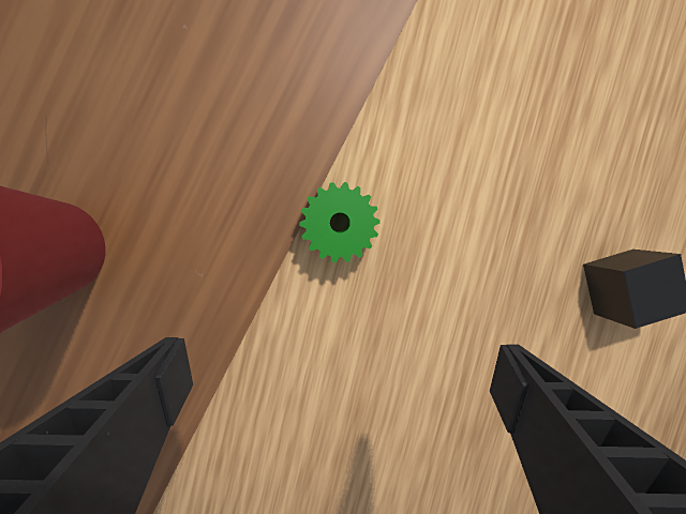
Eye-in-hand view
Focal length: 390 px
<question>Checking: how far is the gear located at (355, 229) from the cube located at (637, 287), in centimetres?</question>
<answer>14.1 centimetres</answer>
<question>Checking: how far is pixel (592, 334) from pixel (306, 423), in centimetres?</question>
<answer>17.1 centimetres</answer>
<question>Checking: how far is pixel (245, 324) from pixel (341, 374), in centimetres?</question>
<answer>5.9 centimetres</answer>
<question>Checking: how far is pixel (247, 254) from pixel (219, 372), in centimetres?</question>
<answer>6.6 centimetres</answer>
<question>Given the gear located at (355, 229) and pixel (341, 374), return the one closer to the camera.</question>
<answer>the gear located at (355, 229)</answer>
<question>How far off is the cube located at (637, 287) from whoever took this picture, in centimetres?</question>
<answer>19.0 centimetres</answer>
